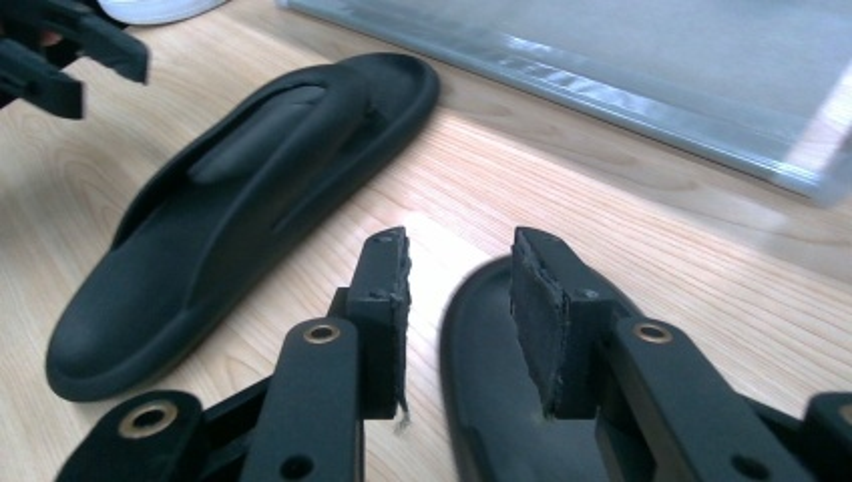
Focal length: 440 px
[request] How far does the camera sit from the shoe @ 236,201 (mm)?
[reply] 218 mm
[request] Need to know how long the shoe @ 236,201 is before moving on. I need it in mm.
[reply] 281 mm
